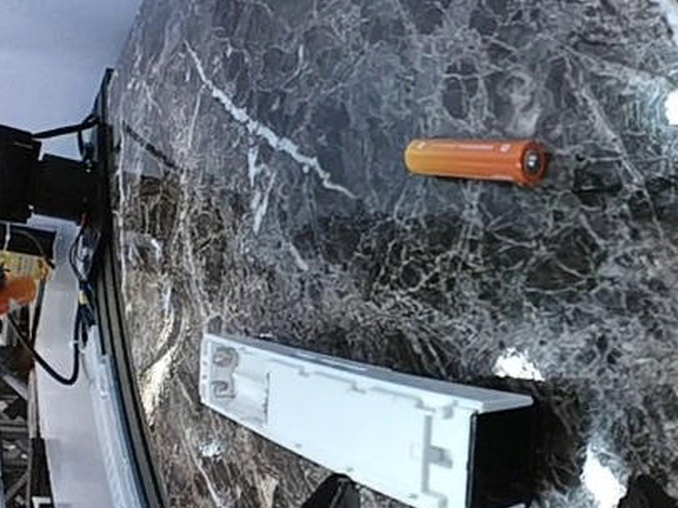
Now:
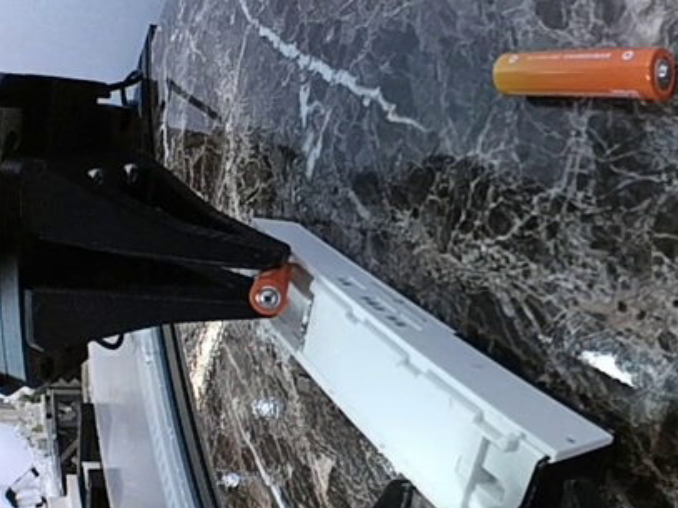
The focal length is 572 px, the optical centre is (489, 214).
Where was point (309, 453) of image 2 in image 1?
[255, 475]
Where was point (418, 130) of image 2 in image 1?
[348, 197]
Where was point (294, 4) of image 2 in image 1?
[244, 71]
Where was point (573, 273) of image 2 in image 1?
[466, 319]
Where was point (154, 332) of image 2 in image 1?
[108, 367]
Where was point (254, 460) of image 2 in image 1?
[205, 485]
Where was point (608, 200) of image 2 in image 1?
[492, 261]
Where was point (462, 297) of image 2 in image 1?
[381, 337]
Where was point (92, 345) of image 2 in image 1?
[43, 381]
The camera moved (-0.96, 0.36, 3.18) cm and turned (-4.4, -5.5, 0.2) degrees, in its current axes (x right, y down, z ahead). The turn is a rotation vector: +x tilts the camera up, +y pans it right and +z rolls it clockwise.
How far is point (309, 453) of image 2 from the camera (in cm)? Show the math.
In image 1: (255, 475)
Lens distortion: too large to triangulate
Depth ≈ 19.4 cm
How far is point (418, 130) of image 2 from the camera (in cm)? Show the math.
In image 1: (348, 197)
Lens distortion: small
Corrected for the turn = (348, 197) rotated by (4.4, 5.5, -0.2) degrees = (404, 154)
Disparity in y = 154 - 130 = 24 px
Pixels from centre = 154 - 214 = -60 px
Depth = (focal length × move down - pixels from centre × move ahead) / disparity = (572 × 0.36 - (-60) × 3.18) / 24 = (205.92 - (-190.8)) / 24 = 396.72 / 24 = 16.5 cm
